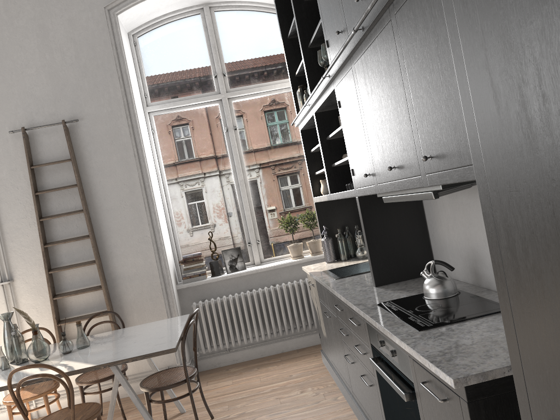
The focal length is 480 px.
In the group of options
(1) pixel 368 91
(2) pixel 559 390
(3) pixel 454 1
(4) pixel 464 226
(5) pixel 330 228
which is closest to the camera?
(2) pixel 559 390

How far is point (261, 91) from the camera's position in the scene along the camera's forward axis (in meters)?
5.43

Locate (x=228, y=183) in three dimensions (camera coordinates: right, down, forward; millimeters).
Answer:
(-579, -344, 5435)

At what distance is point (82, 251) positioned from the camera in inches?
189

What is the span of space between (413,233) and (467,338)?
131 centimetres

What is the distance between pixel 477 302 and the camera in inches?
87.8

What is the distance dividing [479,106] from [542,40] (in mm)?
248

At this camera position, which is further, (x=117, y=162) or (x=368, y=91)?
(x=117, y=162)

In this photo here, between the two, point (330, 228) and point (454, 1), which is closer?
point (454, 1)

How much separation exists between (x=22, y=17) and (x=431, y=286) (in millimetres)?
4608

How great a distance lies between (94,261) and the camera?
475cm

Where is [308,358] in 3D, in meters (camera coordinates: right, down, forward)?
(0.28, 1.45, 4.89)

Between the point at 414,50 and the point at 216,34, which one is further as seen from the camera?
the point at 216,34

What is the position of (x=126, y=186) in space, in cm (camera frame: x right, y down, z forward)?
(-153, -27, 483)

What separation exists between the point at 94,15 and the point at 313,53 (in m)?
2.42

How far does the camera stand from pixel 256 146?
5.46 m

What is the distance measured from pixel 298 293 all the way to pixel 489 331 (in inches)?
131

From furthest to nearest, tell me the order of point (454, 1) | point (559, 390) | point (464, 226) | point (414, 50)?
point (464, 226), point (414, 50), point (454, 1), point (559, 390)

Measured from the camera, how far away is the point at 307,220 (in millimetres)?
5362

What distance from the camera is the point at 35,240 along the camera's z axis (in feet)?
15.6

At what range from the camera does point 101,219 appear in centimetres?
481

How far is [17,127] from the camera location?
4728mm

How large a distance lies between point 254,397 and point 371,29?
3149 mm
